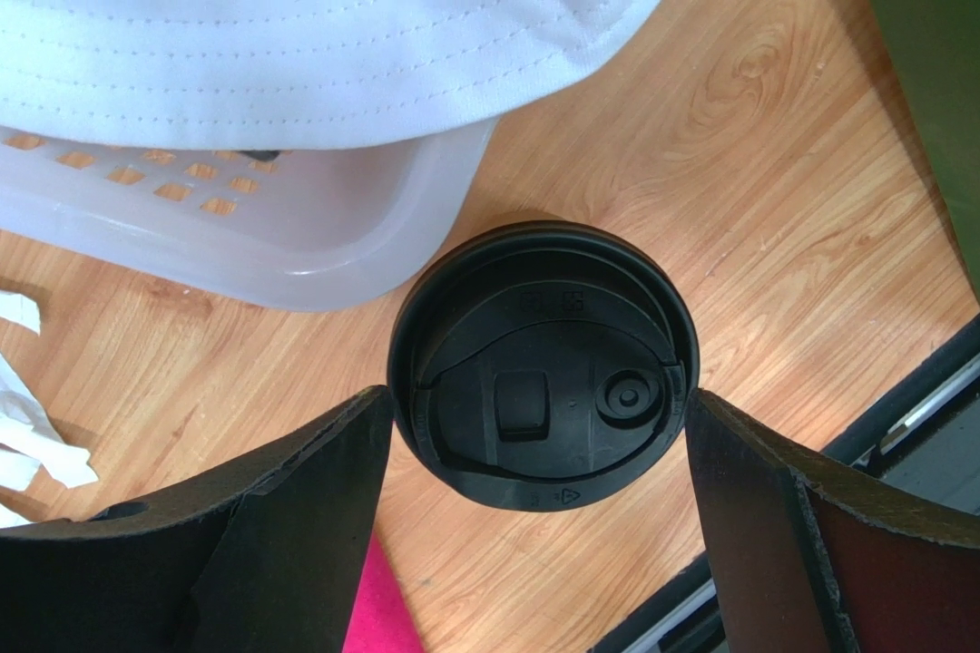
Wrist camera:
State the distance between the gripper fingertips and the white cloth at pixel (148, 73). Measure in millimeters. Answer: Approximately 114 millimetres.
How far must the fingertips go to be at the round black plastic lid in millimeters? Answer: Approximately 14 millimetres.
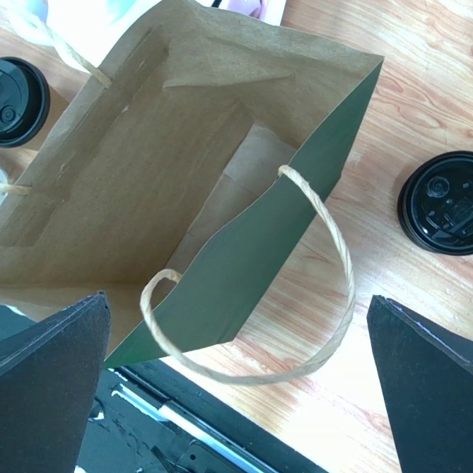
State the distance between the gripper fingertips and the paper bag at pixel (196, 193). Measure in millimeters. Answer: Approximately 311 millimetres.
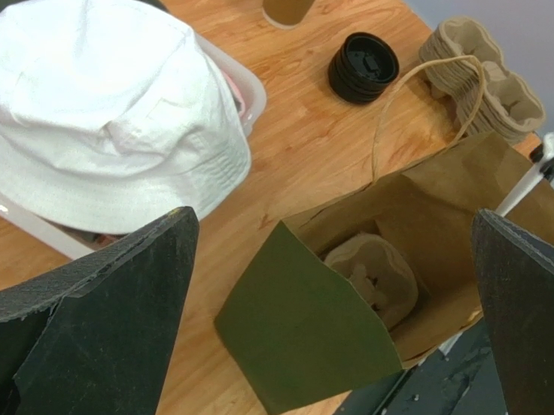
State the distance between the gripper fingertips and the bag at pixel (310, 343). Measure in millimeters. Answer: Approximately 229 millimetres.
